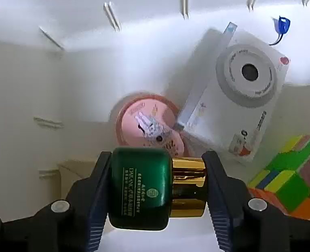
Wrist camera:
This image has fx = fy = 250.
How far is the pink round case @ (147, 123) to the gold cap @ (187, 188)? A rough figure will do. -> The distance of the pink round case @ (147, 123) from the gold cap @ (187, 188) is about 0.07 m.
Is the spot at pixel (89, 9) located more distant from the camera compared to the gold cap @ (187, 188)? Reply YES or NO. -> YES
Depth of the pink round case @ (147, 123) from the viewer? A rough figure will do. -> The pink round case @ (147, 123) has a depth from the camera of 0.17 m.
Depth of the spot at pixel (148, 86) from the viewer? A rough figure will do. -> From where the picture was taken, the spot at pixel (148, 86) is about 0.19 m away.
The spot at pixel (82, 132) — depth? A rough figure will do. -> The spot at pixel (82, 132) appears at a camera distance of 0.19 m.
